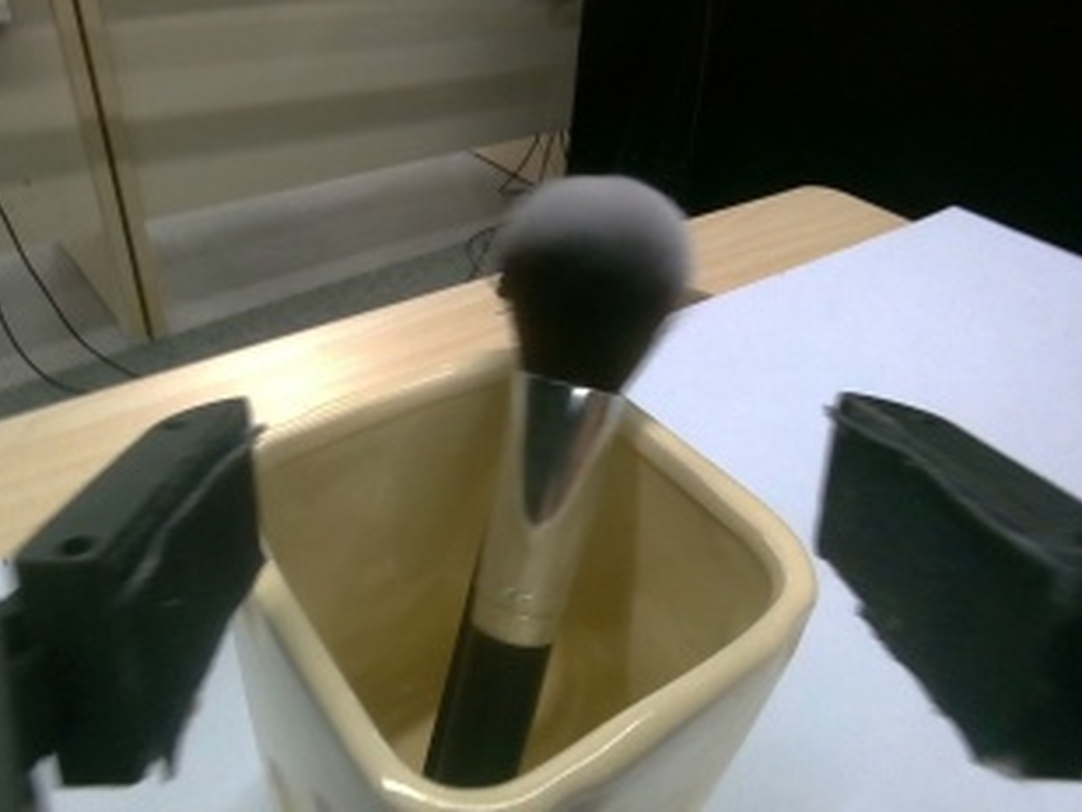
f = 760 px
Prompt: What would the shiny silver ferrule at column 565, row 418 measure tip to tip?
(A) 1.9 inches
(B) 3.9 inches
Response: (A)

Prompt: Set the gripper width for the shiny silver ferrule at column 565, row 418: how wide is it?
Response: 0.7 inches

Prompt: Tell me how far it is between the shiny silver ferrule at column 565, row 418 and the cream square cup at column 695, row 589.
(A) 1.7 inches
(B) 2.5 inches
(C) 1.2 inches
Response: (A)

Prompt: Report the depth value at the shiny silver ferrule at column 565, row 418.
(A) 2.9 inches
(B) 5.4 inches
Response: (B)

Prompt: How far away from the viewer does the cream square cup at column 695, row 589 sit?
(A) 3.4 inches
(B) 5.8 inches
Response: (B)

